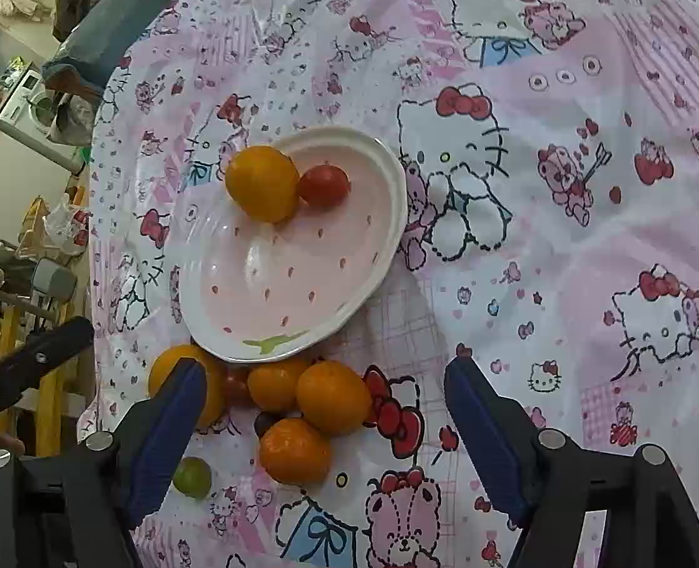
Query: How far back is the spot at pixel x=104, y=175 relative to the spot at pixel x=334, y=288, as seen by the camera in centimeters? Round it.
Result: Roughly 20 cm
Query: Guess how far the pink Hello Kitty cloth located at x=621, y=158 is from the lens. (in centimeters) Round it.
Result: Roughly 19 cm
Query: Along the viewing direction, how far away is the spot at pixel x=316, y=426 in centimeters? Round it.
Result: Roughly 21 cm
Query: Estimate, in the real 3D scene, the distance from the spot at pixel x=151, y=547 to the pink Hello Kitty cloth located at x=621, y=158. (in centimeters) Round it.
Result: Roughly 45 cm
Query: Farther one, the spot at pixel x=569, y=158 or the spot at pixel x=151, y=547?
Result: The spot at pixel x=151, y=547
